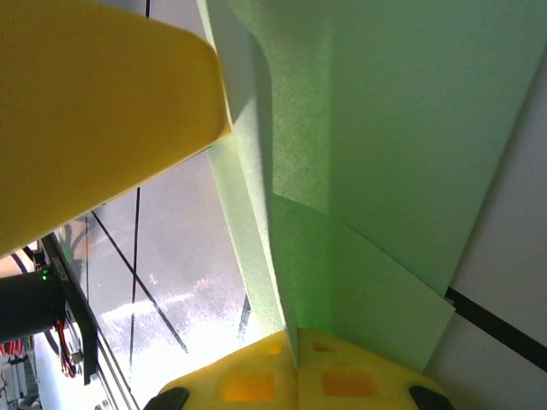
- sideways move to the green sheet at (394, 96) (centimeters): 2 right
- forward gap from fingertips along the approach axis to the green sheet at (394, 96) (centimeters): 1
